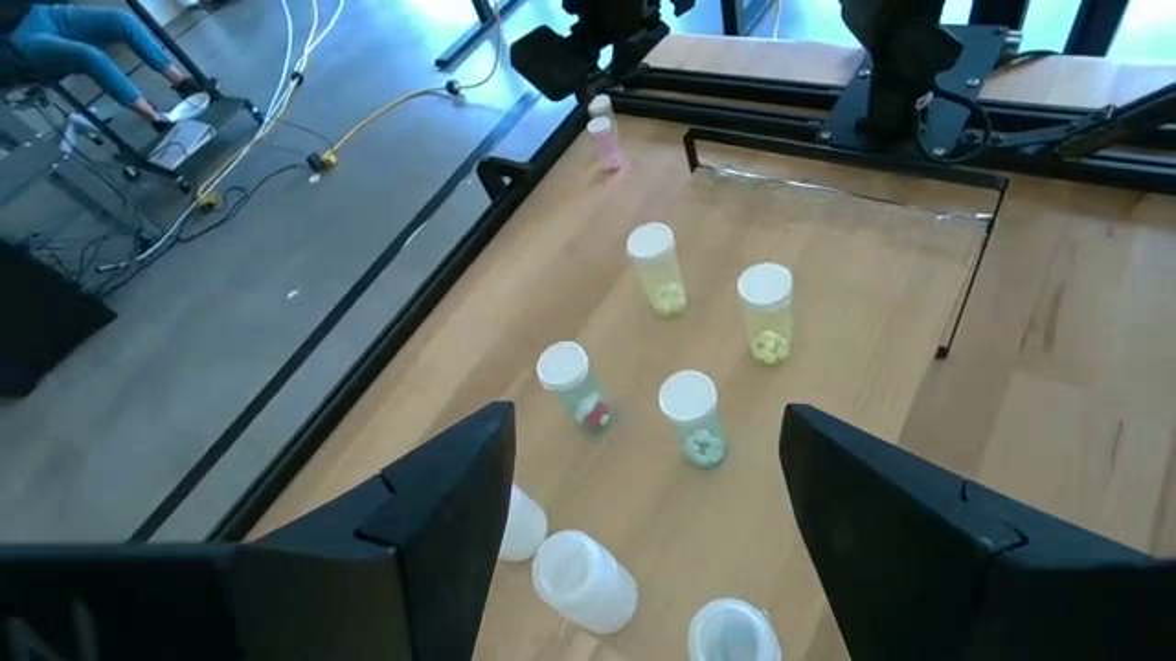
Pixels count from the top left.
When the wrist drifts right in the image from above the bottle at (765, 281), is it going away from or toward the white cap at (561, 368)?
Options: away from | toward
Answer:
away from
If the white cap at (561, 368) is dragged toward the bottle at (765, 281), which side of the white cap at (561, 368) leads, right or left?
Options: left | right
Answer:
right
